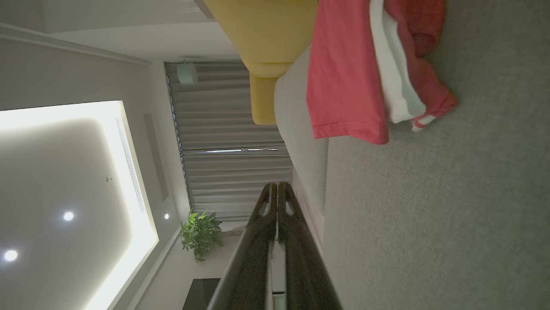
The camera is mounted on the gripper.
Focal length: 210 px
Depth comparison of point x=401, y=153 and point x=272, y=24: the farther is point x=272, y=24.
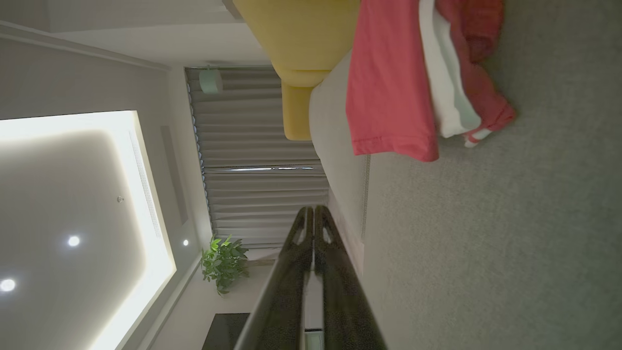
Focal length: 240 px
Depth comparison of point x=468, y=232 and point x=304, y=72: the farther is point x=304, y=72.
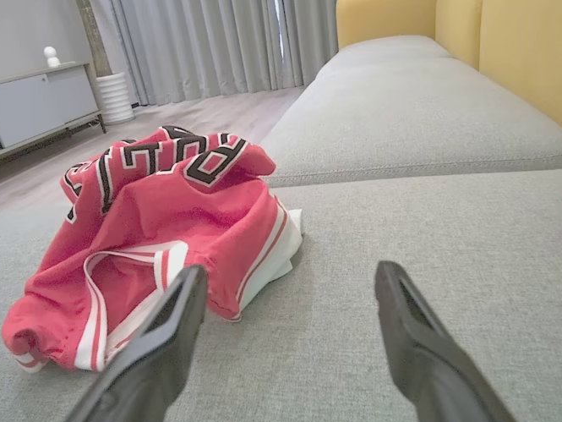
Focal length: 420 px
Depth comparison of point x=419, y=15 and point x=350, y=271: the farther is point x=419, y=15.
